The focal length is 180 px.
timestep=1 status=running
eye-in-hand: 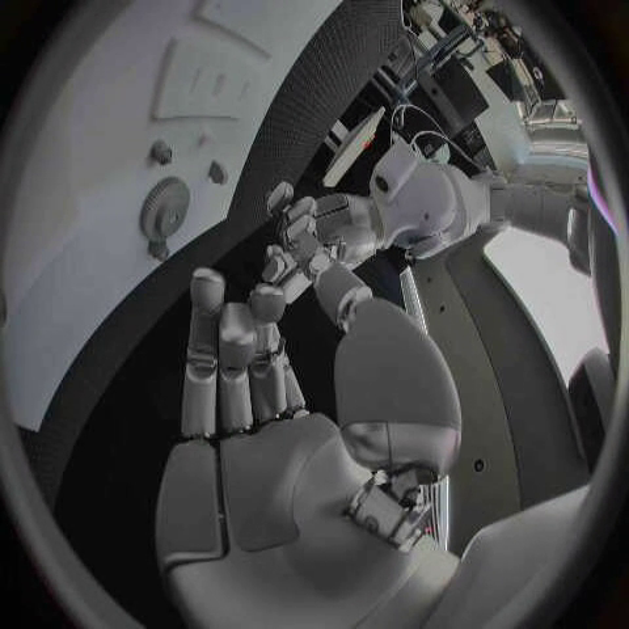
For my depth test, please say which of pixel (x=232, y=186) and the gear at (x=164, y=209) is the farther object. pixel (x=232, y=186)
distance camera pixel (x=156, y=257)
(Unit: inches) 6.0
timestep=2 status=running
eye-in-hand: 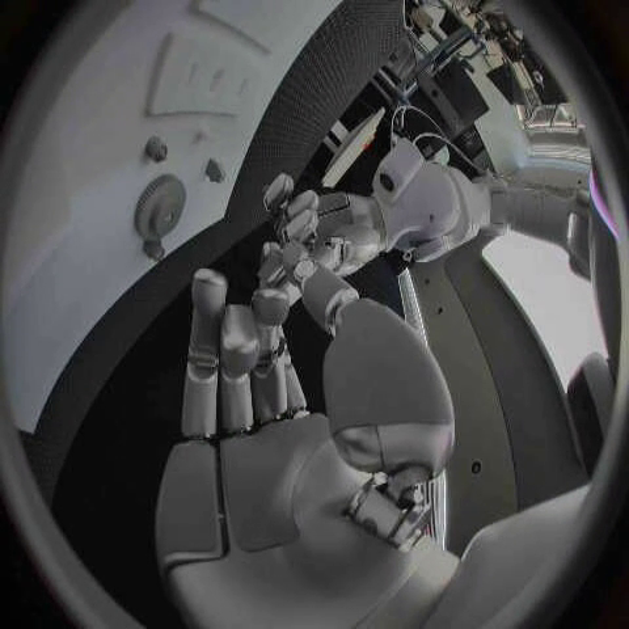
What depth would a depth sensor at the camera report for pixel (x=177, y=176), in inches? 5.0
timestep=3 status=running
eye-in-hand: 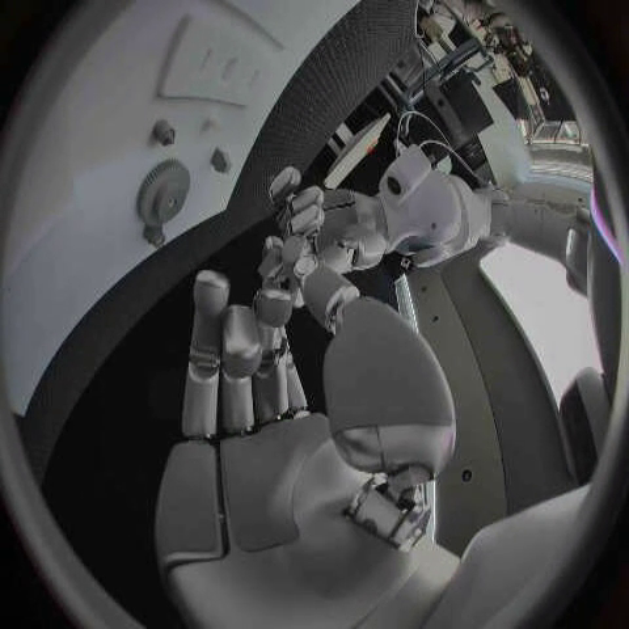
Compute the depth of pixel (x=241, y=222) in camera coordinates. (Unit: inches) 16.3
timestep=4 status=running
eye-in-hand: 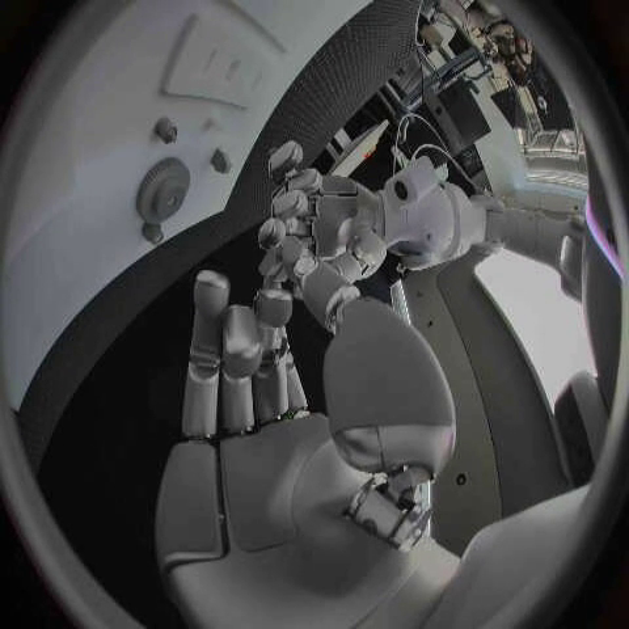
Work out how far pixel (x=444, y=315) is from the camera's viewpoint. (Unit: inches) 66.6
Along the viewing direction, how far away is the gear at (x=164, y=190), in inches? 4.4
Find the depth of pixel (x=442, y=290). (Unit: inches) 68.0
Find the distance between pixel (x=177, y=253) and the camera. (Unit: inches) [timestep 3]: 9.1
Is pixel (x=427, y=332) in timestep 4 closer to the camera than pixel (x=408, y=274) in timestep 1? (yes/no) yes
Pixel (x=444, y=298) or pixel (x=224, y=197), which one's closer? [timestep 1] pixel (x=224, y=197)
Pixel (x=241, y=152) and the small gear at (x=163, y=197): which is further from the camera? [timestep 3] pixel (x=241, y=152)
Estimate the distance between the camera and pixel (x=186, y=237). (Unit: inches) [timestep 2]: 8.5
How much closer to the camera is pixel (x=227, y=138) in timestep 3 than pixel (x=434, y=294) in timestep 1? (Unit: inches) 69.5
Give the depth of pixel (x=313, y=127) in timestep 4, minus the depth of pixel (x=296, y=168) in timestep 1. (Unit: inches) -6.3
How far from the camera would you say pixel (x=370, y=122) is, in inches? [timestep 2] 34.3
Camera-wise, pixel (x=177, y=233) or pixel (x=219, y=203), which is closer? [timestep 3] pixel (x=177, y=233)
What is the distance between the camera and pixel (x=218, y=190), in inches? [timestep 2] 8.5
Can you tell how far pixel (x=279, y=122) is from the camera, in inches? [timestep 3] 8.6
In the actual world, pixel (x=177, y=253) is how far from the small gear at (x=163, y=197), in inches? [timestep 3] 5.6
